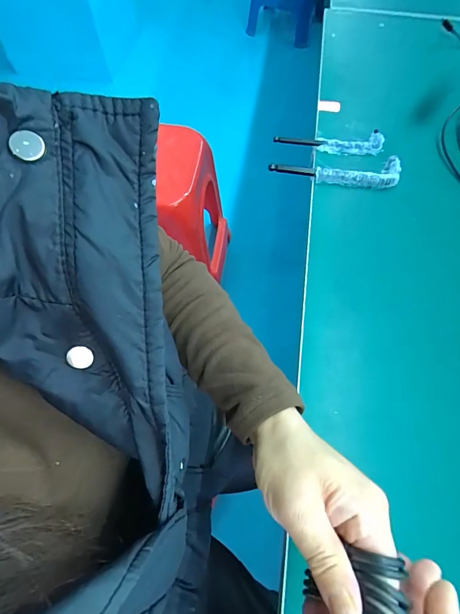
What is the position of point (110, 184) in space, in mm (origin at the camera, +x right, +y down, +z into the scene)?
(-44, -45, 125)

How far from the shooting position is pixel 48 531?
162 mm

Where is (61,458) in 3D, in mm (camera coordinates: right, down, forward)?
(-87, 79, 177)

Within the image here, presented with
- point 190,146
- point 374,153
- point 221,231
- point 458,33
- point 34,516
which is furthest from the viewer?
point 221,231

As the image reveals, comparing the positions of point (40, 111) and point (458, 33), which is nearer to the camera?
point (40, 111)

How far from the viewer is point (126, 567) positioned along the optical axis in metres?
0.155

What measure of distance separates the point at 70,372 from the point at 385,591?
0.190 meters

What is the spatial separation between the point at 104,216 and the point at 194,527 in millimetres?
363

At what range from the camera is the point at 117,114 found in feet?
0.414

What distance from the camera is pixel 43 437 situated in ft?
0.564

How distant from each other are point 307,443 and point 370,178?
39.4 centimetres

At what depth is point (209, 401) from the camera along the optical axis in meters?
0.413

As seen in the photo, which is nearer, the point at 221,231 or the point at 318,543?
the point at 318,543

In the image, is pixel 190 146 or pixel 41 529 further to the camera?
pixel 190 146

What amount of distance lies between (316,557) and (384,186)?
1.492 feet

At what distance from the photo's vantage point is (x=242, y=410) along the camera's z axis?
0.805 ft

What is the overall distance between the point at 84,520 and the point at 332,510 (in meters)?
0.136

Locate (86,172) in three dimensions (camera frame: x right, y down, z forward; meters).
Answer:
(-0.051, -0.047, 0.120)

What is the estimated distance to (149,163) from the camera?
13.1 cm

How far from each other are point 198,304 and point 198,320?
0.049 feet

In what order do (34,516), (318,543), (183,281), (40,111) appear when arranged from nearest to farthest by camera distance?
(40,111) → (34,516) → (318,543) → (183,281)

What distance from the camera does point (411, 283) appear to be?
0.552 meters

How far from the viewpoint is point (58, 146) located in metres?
0.122
